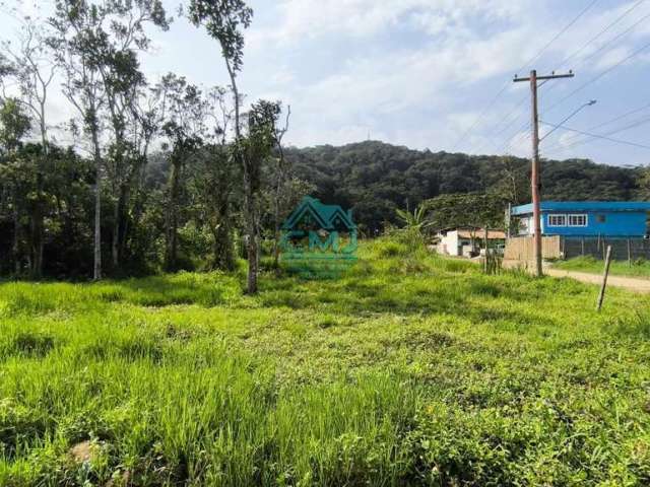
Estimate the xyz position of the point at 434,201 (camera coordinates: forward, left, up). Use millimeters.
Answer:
(30625, -9331, 3602)

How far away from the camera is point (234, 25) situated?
9.16 m

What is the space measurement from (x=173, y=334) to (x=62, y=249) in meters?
12.7

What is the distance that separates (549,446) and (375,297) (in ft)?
20.3

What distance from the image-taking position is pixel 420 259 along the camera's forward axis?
1452 cm

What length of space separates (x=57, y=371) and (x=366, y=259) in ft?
42.3

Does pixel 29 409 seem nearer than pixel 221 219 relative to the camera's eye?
Yes

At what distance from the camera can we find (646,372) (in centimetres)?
370

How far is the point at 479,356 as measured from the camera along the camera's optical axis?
432 cm

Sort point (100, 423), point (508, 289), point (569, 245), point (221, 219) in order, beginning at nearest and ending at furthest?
point (100, 423), point (508, 289), point (221, 219), point (569, 245)

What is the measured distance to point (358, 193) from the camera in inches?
1487

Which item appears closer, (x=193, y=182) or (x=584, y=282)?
(x=584, y=282)

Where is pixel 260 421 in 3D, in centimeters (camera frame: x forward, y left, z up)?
(236, 42, -117)

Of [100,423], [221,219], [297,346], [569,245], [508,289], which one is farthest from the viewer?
[569,245]

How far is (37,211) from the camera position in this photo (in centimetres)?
1365

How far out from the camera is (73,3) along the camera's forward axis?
12539 millimetres

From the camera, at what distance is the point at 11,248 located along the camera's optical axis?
14.9m

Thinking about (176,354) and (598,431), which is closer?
(598,431)

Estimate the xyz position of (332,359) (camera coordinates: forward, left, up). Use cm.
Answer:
(417, -9, -135)

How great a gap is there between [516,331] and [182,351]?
4770 millimetres

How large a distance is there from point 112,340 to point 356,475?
130 inches

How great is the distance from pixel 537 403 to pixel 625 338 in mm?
3175

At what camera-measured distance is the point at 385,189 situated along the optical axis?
4000 cm
